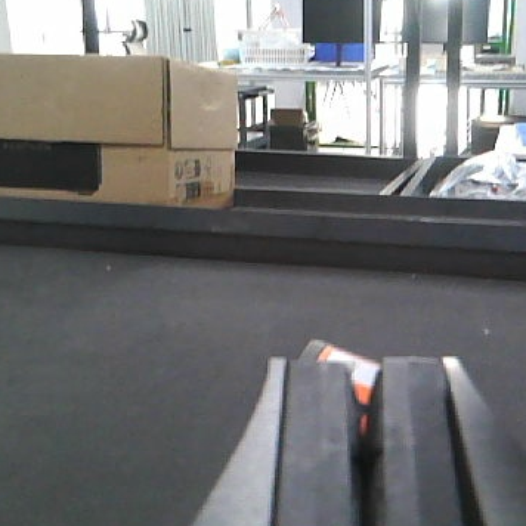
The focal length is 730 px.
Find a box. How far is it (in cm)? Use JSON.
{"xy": [79, 127], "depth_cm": 111.4}
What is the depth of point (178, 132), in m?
1.121
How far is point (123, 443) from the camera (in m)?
0.624
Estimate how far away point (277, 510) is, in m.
0.084
